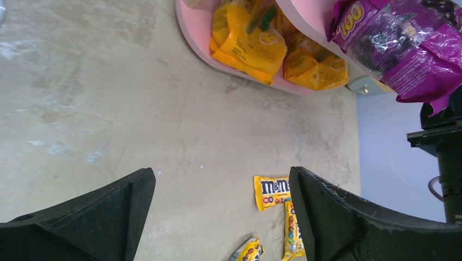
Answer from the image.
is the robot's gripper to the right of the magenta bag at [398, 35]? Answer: No.
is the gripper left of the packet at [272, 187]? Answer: Yes.
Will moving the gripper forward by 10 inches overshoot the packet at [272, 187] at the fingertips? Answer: Yes.
